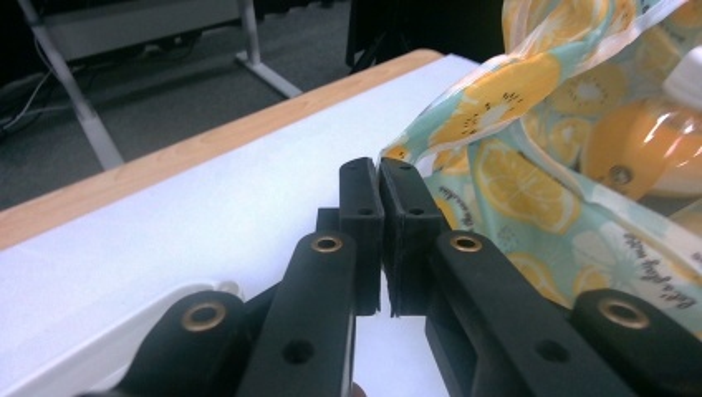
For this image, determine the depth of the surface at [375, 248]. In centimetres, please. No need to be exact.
9 cm
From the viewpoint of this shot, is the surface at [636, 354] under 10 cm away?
yes
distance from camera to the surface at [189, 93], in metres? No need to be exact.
1.64 m
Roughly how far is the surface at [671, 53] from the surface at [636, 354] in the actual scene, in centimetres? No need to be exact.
18 cm
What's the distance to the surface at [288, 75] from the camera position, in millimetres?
1779 mm
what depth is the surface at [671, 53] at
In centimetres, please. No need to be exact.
16 cm
